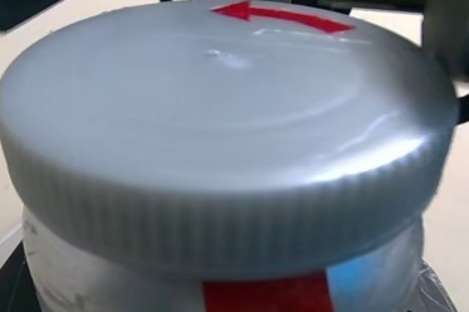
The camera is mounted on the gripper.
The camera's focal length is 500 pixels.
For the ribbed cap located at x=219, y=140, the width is 0.056 metres.
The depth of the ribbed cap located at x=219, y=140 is 0.058 metres.
